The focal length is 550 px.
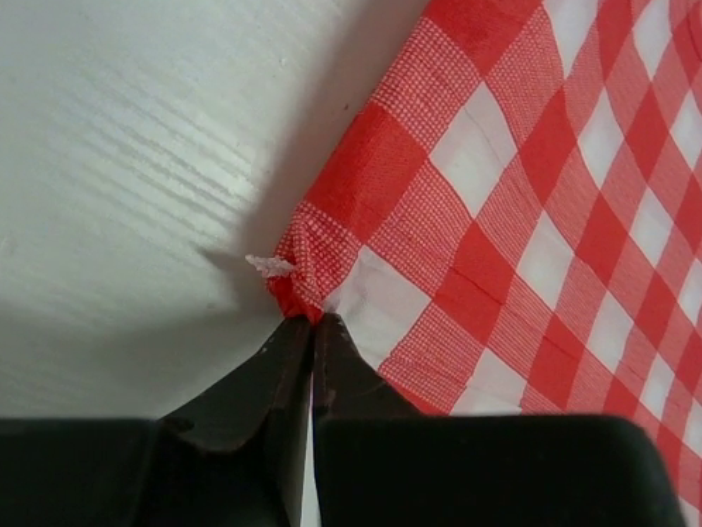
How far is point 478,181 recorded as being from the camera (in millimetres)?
174

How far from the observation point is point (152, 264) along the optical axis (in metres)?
0.130

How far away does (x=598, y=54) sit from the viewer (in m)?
0.200

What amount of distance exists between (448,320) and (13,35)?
13.5 centimetres

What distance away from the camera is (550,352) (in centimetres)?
21.1

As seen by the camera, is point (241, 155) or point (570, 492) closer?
point (570, 492)

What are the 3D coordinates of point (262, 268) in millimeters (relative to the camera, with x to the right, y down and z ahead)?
(-22, 1, 136)

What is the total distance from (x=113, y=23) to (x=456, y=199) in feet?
0.338

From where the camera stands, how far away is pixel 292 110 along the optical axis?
0.146 metres

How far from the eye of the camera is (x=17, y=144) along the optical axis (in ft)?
0.364

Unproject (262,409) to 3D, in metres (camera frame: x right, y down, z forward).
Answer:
(-0.013, 0.022, 0.083)

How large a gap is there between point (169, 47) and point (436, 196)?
0.269 feet

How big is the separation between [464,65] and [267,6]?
0.187 ft

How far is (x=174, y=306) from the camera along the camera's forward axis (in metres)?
0.134

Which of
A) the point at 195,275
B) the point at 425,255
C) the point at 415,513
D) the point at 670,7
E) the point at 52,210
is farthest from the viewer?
the point at 670,7

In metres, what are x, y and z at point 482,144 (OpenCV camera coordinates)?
(0.041, -0.037, 0.172)

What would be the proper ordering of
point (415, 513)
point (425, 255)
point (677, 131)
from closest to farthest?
point (415, 513), point (425, 255), point (677, 131)

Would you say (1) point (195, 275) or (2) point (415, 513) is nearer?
(2) point (415, 513)

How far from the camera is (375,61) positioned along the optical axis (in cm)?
16.0

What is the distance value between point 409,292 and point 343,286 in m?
0.025

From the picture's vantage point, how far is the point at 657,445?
270mm

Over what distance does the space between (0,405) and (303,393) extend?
64 millimetres

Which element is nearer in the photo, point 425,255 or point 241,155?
point 241,155
